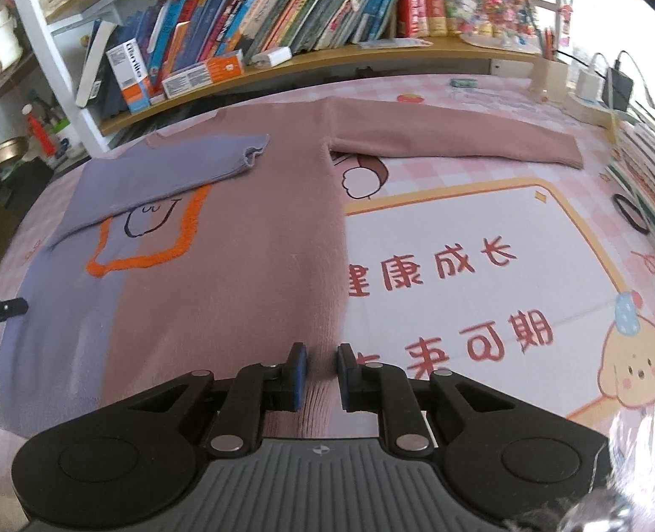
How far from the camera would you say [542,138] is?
0.282m

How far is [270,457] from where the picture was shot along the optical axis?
5.1 centimetres

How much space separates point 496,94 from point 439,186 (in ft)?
0.913

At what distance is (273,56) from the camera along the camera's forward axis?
43.4 cm

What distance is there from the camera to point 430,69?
0.623m

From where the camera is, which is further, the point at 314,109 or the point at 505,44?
the point at 505,44

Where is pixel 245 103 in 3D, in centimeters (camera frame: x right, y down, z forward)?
(-13.4, -27.0, 45.9)

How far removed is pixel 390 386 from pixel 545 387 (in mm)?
126

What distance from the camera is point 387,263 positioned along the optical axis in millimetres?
211

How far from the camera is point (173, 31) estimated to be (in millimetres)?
403

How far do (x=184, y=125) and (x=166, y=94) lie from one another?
101mm

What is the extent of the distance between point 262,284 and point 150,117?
600 mm

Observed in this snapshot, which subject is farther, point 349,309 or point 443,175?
point 443,175

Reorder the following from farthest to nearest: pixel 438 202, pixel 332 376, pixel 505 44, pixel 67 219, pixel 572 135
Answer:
pixel 505 44
pixel 67 219
pixel 572 135
pixel 438 202
pixel 332 376

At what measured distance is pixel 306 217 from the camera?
24.2 centimetres

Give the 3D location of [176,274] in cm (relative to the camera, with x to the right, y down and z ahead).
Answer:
(-11.7, 0.6, 22.5)

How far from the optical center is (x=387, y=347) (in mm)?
173

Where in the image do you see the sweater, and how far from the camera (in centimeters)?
[245, 248], 23.1 centimeters
